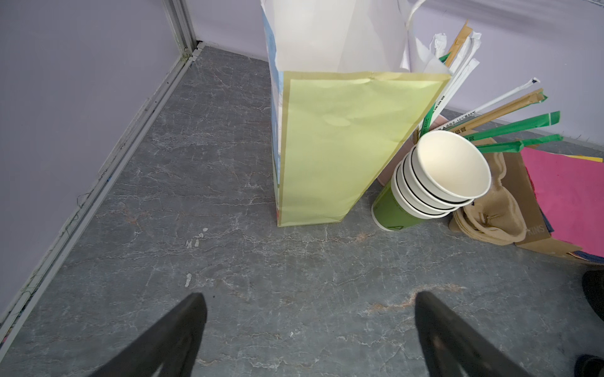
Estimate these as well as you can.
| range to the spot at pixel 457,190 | 26 cm. |
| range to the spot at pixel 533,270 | 38 cm. |
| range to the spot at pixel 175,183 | 36 cm. |
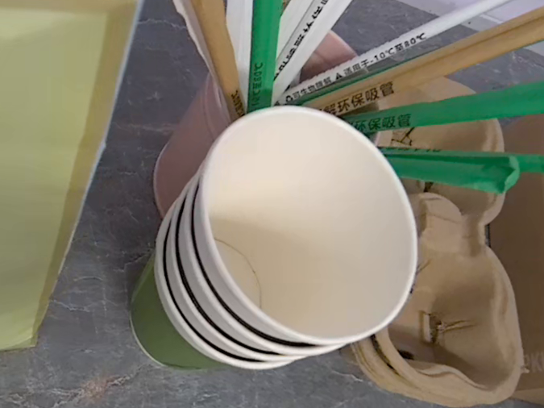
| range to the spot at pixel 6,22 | 7 cm. |
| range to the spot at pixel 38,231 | 14 cm. |
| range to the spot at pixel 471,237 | 40 cm. |
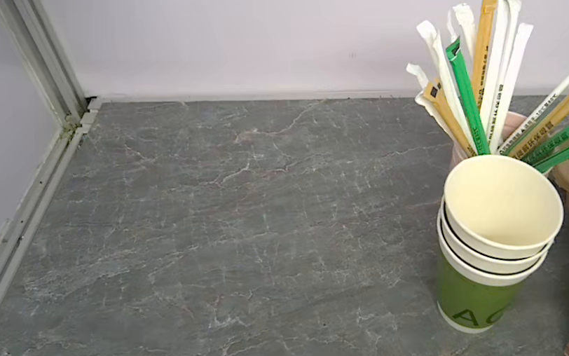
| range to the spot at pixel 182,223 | 55 cm. |
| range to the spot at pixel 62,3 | 65 cm. |
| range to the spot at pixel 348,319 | 44 cm. |
